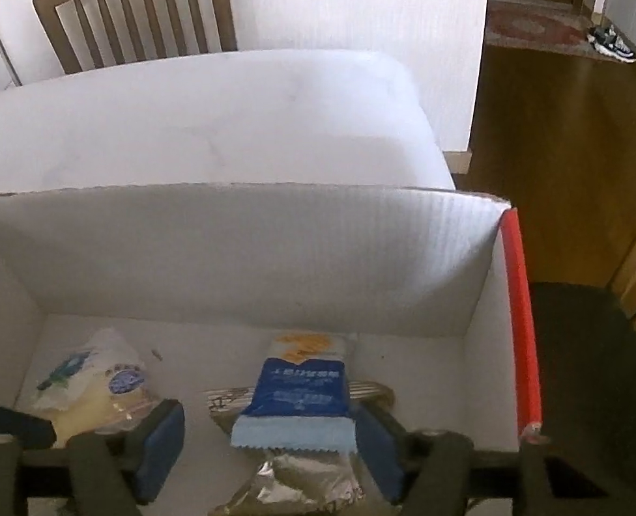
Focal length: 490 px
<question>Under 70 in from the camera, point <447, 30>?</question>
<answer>yes</answer>
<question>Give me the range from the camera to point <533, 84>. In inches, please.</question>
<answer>72.3 in from the camera.</answer>
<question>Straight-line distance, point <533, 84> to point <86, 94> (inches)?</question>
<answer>Somewhere around 73.9 in.</answer>
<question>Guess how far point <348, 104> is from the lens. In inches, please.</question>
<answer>The depth is 16.7 in.</answer>
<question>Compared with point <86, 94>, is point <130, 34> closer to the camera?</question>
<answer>no</answer>
